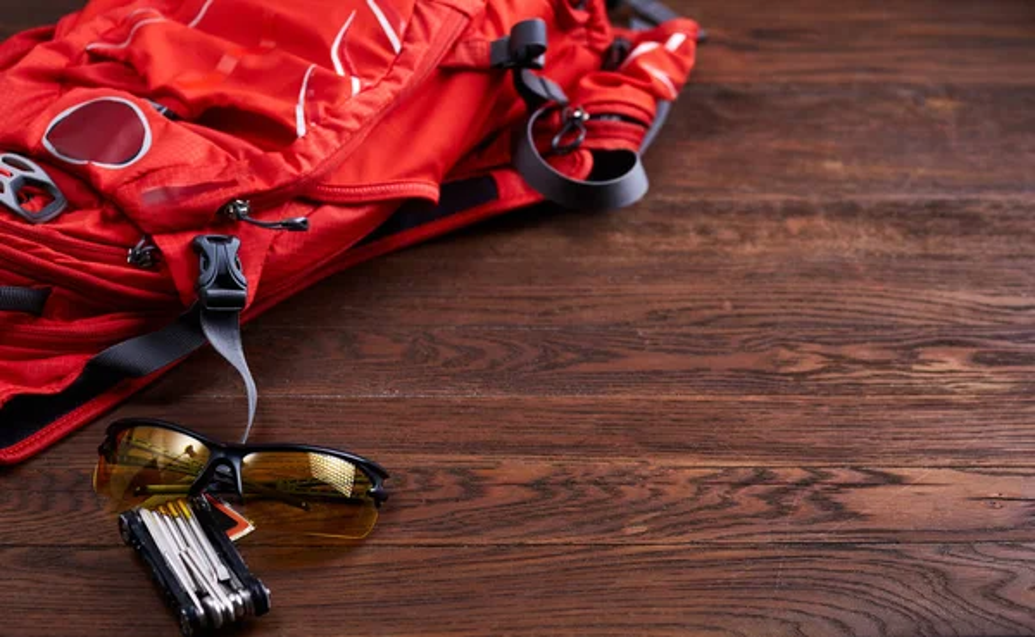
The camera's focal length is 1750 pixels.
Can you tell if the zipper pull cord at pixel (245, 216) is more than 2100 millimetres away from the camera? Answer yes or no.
No

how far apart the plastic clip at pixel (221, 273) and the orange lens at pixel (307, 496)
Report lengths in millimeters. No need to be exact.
129 millimetres

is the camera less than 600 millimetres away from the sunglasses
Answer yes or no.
No

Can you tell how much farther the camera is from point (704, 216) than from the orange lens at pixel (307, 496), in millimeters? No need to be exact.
193 millimetres

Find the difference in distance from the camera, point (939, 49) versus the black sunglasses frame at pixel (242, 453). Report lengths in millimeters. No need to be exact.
355 millimetres

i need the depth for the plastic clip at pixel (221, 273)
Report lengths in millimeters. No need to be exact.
925 millimetres

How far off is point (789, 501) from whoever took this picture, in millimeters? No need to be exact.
918 millimetres

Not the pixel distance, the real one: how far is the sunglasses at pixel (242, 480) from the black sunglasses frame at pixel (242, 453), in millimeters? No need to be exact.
15 millimetres

